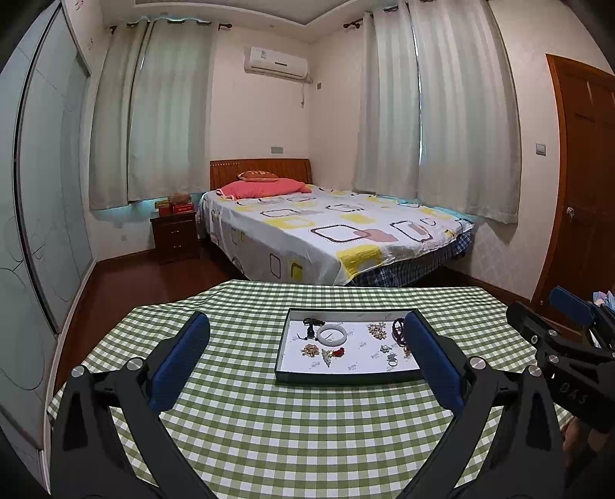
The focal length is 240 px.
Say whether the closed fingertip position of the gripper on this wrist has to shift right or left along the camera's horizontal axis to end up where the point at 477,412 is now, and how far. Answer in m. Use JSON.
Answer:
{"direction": "right", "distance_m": 0.050}

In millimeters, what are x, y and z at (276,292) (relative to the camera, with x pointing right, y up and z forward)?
(-98, -141, 741)

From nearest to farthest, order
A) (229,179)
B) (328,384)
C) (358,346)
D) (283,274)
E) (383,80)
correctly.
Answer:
(328,384) < (358,346) < (283,274) < (383,80) < (229,179)

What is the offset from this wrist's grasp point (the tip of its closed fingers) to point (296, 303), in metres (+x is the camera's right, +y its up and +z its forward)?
(-0.031, -0.127, 0.546)

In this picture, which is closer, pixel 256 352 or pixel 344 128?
pixel 256 352

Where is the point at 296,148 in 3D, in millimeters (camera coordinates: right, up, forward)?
(-143, 1337, 3001)

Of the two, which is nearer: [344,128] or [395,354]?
[395,354]

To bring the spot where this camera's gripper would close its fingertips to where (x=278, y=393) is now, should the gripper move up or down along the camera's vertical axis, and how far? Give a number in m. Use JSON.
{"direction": "down", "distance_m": 0.224}

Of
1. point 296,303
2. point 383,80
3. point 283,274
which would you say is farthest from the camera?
point 383,80

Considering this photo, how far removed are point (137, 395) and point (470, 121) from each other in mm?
2070

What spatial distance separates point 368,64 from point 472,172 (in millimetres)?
1530

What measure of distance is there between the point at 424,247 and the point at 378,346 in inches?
32.78

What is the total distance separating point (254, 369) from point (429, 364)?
1.359 feet

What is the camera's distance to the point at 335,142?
2.69 m

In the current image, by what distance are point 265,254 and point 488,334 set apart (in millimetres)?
1033

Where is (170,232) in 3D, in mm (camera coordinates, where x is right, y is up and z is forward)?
(-1293, 150, 1976)

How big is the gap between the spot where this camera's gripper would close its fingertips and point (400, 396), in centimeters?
35.6

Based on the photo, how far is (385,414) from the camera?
12.14 inches

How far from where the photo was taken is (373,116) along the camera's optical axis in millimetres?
2069

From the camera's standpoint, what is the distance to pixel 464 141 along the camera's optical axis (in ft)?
4.58

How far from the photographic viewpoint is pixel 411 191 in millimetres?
1945

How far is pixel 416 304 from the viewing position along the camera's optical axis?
0.64 metres

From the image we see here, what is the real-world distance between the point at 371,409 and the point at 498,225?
1791 millimetres

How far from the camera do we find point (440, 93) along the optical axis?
1.43 m

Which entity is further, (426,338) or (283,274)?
(283,274)

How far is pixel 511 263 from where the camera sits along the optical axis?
1335 mm

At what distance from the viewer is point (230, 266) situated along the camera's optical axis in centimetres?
204.1
